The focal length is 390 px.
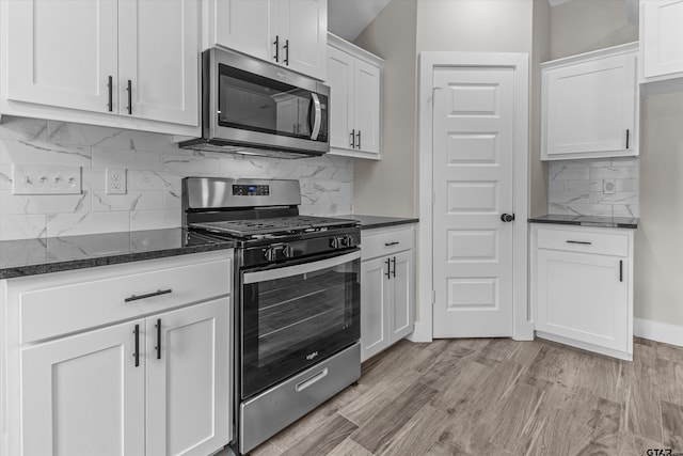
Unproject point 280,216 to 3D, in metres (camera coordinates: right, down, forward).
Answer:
(-0.40, -0.08, 2.56)

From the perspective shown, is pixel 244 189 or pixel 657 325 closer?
pixel 244 189

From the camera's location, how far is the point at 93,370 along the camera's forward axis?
128cm

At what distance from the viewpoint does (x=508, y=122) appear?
299 centimetres

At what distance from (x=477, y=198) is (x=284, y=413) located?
208 centimetres

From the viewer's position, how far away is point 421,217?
3.03 m

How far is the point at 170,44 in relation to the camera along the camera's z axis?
1.74 m

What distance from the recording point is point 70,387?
1238 millimetres

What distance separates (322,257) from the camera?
6.63ft

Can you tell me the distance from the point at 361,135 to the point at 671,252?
256 cm

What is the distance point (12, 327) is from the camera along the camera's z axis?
112 centimetres

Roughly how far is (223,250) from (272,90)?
96 cm

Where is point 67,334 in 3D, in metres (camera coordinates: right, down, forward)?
(-0.86, 0.33, 1.22)

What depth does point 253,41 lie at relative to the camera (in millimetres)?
1982

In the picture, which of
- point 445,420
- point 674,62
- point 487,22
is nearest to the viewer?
point 445,420

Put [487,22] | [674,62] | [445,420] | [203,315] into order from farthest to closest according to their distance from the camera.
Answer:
[487,22]
[674,62]
[445,420]
[203,315]

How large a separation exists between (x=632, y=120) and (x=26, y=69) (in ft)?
11.5

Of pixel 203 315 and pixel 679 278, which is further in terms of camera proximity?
pixel 679 278

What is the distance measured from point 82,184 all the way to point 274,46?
3.83 ft

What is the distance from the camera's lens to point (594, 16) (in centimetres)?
328

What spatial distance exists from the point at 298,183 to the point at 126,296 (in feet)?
5.00

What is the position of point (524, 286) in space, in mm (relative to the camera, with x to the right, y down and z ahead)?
(1431, 459, 3055)

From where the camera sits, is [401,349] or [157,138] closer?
[157,138]
